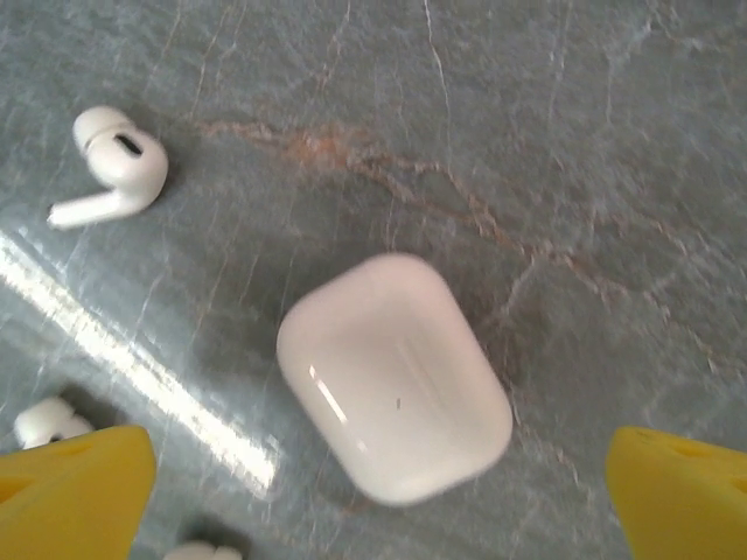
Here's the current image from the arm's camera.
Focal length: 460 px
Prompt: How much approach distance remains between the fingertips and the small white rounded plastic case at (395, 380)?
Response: approximately 1.5 cm

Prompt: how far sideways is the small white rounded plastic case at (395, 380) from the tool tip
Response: right by 0.3 cm

